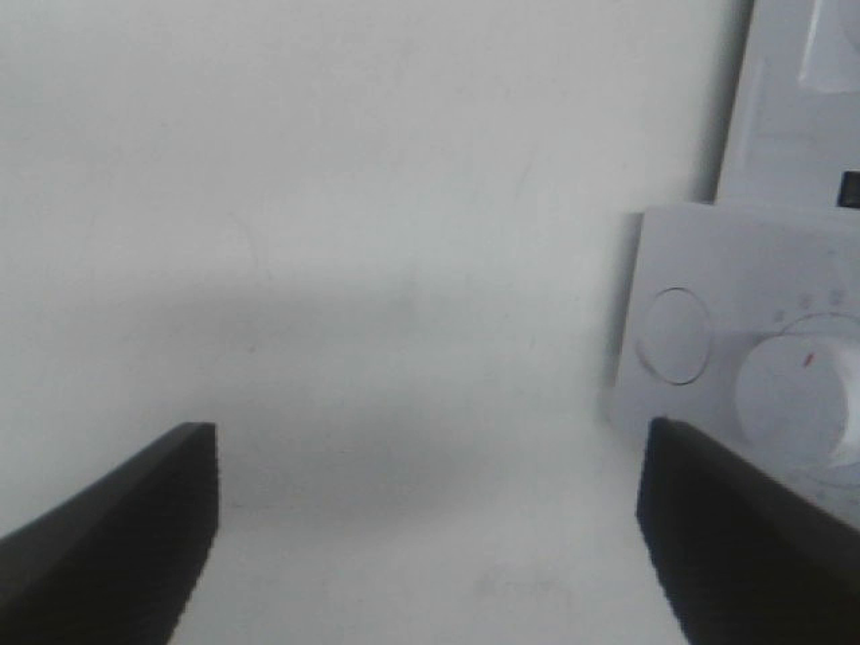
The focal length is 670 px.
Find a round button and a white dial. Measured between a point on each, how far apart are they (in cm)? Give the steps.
Round button: at (673, 335), depth ≈ 25.4 cm
White dial: at (805, 395), depth ≈ 18.5 cm
Gap across the image ≈ 1.6 cm
Depth gap = 25.4 - 18.5 = 6.9 cm
Distance = sqrt(gap across the image^2 + depth gap^2) = sqrt(1.6^2 + 6.9^2) = 7.1 cm
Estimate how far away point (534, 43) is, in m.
0.251
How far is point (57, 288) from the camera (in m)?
0.212
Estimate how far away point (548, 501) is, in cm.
30.6
